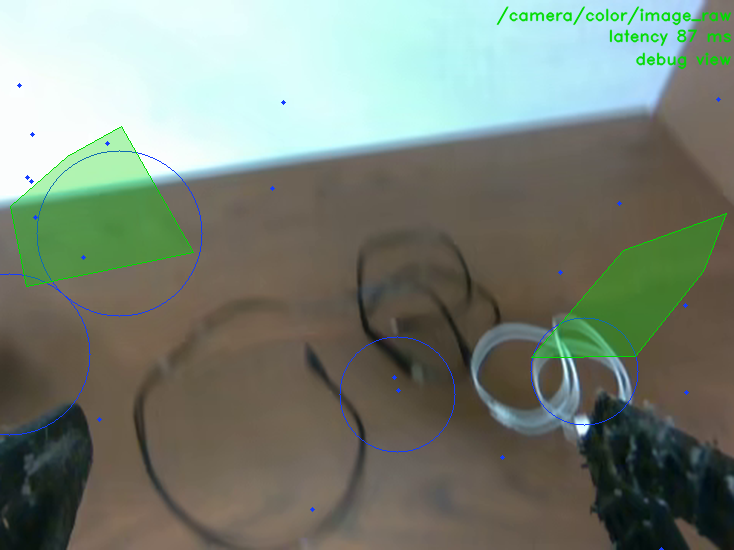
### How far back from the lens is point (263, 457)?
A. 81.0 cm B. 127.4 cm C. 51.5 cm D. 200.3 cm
C. 51.5 cm

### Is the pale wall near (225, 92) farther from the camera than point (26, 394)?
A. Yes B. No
A. Yes

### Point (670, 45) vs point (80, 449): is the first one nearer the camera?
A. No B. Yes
A. No

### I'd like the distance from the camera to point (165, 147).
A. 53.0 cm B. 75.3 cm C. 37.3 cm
B. 75.3 cm

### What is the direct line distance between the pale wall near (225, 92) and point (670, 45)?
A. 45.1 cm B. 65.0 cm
B. 65.0 cm

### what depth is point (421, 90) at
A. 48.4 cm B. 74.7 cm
B. 74.7 cm

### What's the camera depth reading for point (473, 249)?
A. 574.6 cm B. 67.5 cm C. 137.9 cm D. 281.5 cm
B. 67.5 cm

